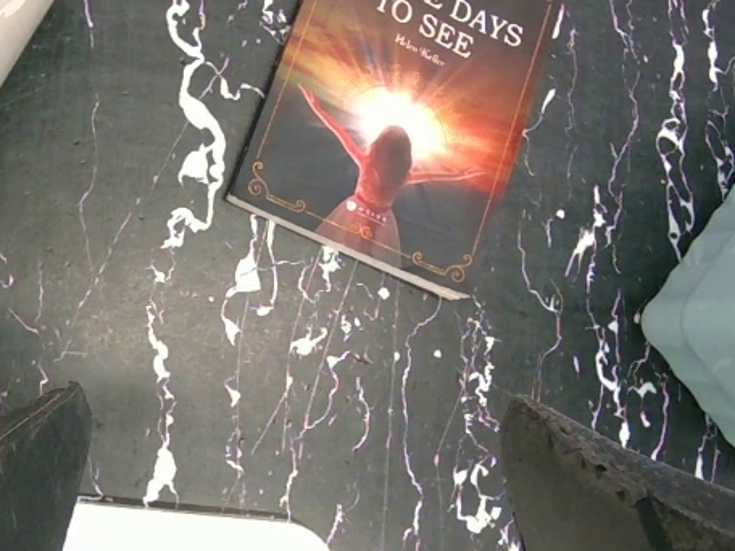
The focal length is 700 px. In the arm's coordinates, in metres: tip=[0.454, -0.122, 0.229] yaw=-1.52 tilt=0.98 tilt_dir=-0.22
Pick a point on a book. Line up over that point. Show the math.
Book: at (400, 97)
Going straight down, the gripper lands at: (137, 376)
Offset right in the image ~ 0.139 m
Offset up in the image ~ 0.154 m
Image right, in the arm's axes = (cos(yaw), sin(yaw)) = (cos(-1.52), sin(-1.52)) = (0.051, -0.999)
Image up, in the arm's axes = (-sin(yaw), cos(yaw)) = (0.999, 0.051)
Move = offset right * image right + offset up * image up = 0.139 * (0.051, -0.999) + 0.154 * (0.999, 0.051) = (0.161, -0.131) m
Target = tip + move = (0.454, -0.122) + (0.161, -0.131) = (0.615, -0.253) m
Length of the move = sqrt(0.161**2 + (-0.131)**2) = 0.208 m
Lined up before the move (within 0.02 m)? 0.208 >= 0.02, so no
